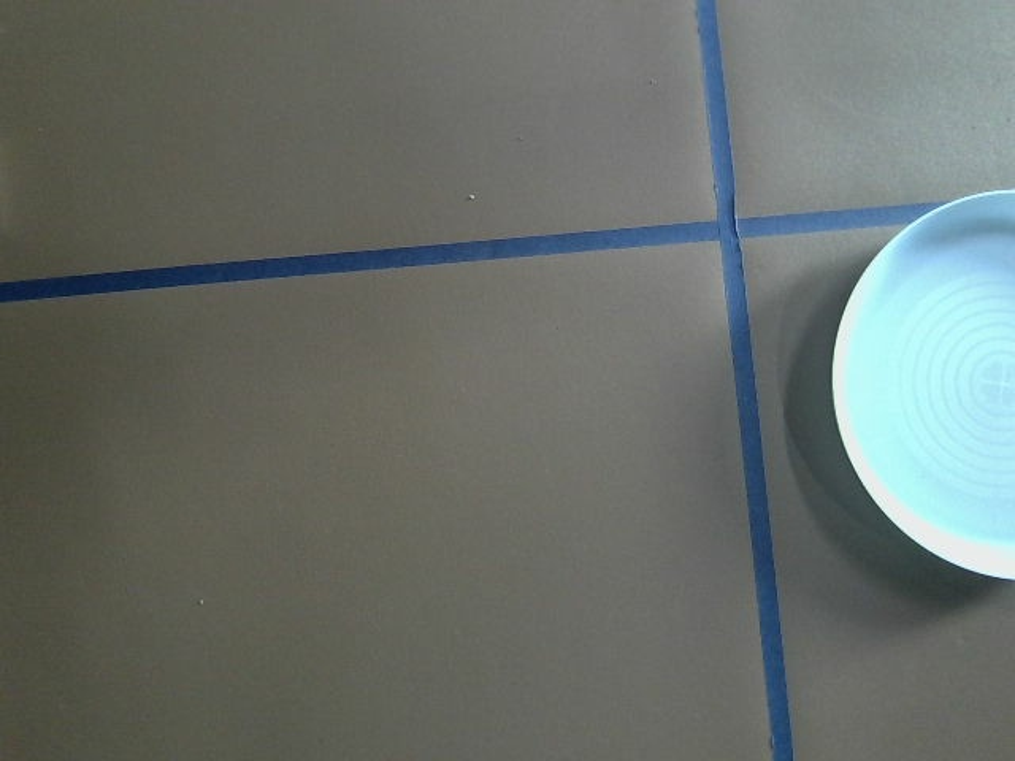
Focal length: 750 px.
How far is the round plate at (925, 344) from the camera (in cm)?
36.2
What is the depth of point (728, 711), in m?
0.36
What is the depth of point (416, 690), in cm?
36.8
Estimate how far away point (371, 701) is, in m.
0.37
